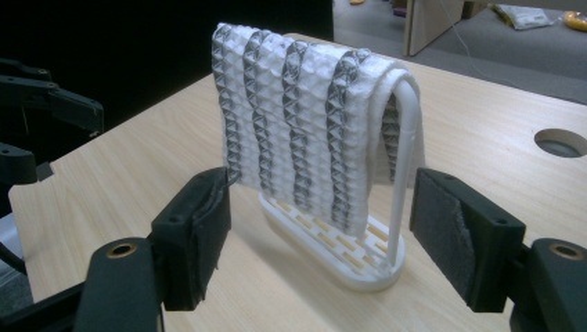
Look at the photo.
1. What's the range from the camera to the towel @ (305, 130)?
I'd estimate 19.0 centimeters.
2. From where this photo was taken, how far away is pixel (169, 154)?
Roughly 44.1 centimeters.
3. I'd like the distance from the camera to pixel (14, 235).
I'd say 107.2 centimeters.
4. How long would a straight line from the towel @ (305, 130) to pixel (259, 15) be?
It comes to 126.1 centimeters.
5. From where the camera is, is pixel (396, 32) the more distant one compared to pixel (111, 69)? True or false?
True
